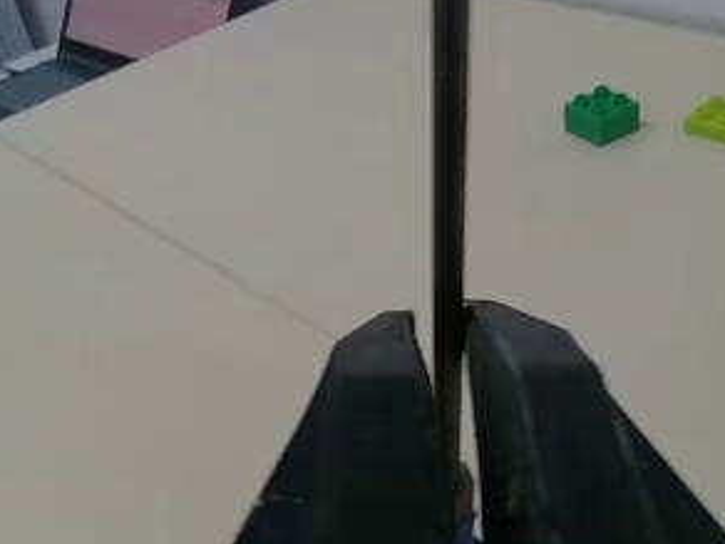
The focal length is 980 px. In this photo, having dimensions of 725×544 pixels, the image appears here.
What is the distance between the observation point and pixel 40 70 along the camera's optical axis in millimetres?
1175

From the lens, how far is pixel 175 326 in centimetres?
48.3

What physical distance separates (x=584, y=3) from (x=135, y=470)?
524mm

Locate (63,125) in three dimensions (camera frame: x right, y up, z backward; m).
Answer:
(-0.221, 0.108, -0.717)

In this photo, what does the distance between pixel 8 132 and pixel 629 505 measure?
71.5cm

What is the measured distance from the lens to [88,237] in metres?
0.570

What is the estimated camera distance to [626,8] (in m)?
0.726

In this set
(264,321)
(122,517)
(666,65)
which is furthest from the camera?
(666,65)

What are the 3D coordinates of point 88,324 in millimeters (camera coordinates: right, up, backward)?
(-139, -27, -494)

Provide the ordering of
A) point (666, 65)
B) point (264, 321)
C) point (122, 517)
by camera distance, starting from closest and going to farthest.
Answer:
point (122, 517), point (264, 321), point (666, 65)

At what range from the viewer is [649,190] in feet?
1.731

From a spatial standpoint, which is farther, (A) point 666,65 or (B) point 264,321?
(A) point 666,65

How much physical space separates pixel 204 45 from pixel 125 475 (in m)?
0.483

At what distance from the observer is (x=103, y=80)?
2.535ft

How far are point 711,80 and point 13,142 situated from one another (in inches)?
18.96

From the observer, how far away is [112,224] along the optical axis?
58.0 centimetres

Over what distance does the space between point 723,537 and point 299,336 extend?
40.0 centimetres

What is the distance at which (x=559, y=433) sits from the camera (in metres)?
0.072

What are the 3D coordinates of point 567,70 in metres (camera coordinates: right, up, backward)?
(0.138, 0.135, -0.657)

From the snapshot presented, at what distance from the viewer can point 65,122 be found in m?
0.721

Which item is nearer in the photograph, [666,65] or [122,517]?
[122,517]

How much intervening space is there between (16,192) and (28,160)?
4.7 cm
